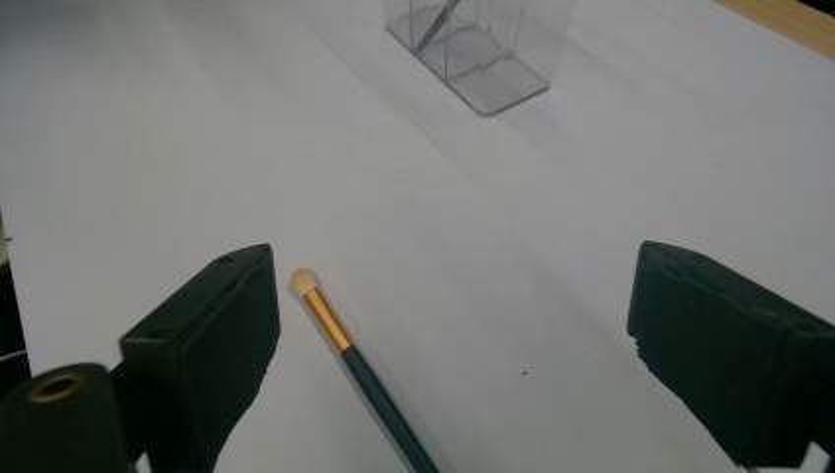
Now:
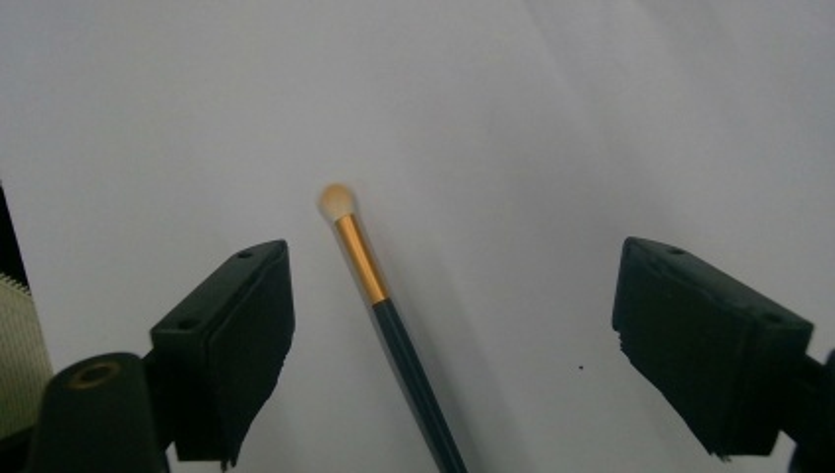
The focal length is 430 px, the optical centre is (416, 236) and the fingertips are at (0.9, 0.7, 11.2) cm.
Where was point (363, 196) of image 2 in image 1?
[325, 276]
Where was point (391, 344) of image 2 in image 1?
[360, 381]
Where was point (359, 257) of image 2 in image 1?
[325, 318]
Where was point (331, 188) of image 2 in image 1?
[298, 271]
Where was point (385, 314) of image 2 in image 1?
[352, 358]
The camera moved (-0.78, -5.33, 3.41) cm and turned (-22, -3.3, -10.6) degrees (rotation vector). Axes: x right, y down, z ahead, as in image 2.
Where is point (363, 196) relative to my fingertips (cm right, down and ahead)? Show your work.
In image 1: (325, 276)
Lens distortion: small
Corrected for the turn = (325, 276) rotated by (22, 3.3, 10.6) degrees = (357, 92)
Shift in y = 92 - 196 = -104 px
Pixels from centre = 92 - 236 = -144 px
Depth = (focal length · move down - pixels from centre · move ahead) / shift = (430 · (-5.33) - (-144) · 3.41) / (-104) = (-2291.9 - (-491.04)) / (-104) = -1800.86 / (-104) = 17.3 cm
Right of the camera = (x - centre x) · depth / focal length = (363 - 416) · 17.3 / 430 = -2.1 cm
Down from the camera = (y - centre y) · depth / focal length = (196 - 236) · 17.3 / 430 = -1.6 cm
Offset = (right, down, depth) - fingertips = (-2.1, -1.6, 17.3) - (0.9, 0.7, 11.2) = (-3.0, -2.3, 6.1) cm
Is that point where the fingertips would close? no
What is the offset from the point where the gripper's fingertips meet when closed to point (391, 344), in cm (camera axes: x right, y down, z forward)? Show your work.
In image 1: (360, 381)
Lens distortion: small
Corrected for the turn = (360, 381) rotated by (22, 3.3, 10.6) degrees = (378, 201)
Shift in y = 201 - 344 = -143 px
Pixels from centre = 201 - 236 = -35 px
Depth = (focal length · move down - pixels from centre · move ahead) / shift = (430 · (-5.33) - (-35) · 3.41) / (-143) = (-2291.9 - (-119.35)) / (-143) = -2172.55 / (-143) = 15.2 cm
Right of the camera = (x - centre x) · depth / focal length = (391 - 416) · 15.2 / 430 = -0.9 cm
Down from the camera = (y - centre y) · depth / focal length = (344 - 236) · 15.2 / 430 = 3.8 cm
Offset = (right, down, depth) - fingertips = (-0.9, 3.8, 15.2) - (0.9, 0.7, 11.2) = (-1.8, 3.1, 4.0) cm
Is that point where the fingertips would close? no
